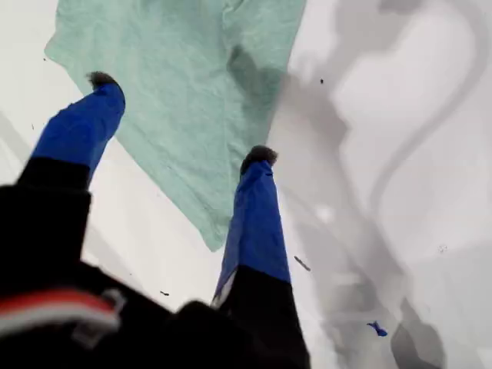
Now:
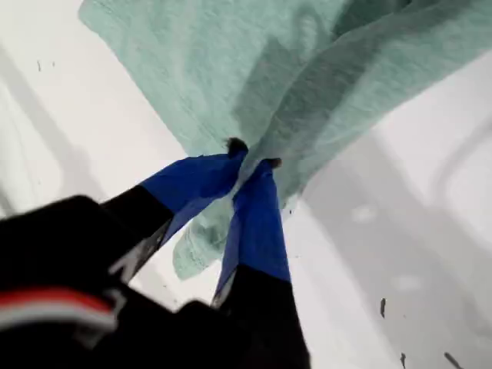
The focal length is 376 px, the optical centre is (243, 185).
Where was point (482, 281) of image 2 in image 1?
[309, 176]
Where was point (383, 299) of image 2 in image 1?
hidden
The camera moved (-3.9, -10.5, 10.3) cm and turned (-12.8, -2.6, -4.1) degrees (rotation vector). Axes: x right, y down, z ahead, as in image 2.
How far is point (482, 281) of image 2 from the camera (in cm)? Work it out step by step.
In image 1: (309, 176)
Lens distortion: small
Without the rotation = (309, 176) rotated by (12.8, 2.6, 4.1) degrees = (333, 95)
Disparity in y = 95 - 281 = -186 px
Pixels from centre = 95 - 185 = -90 px
Depth = (focal length * move down - pixels from centre * move ahead) / disparity = (376 * (-10.5) - (-90) * 10.3) / (-186) = (-3948 - (-927)) / (-186) = -3021 / (-186) = 16.2 cm
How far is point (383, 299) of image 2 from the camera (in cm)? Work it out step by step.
In image 1: hidden, so can't triangulate
Estimated depth: about 19.2 cm
